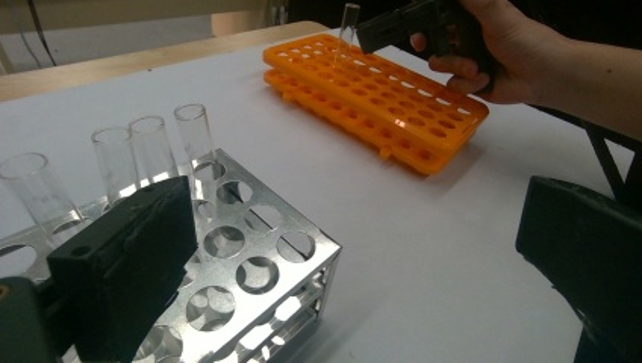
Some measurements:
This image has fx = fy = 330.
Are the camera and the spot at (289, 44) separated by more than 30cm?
Yep.
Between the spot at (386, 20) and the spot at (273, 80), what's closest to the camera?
The spot at (386, 20).
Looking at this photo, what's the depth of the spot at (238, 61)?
46.2cm.
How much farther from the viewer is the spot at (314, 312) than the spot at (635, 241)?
13.5cm.
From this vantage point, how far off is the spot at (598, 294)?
6.9cm.
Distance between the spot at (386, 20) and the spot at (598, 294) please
28.7cm.
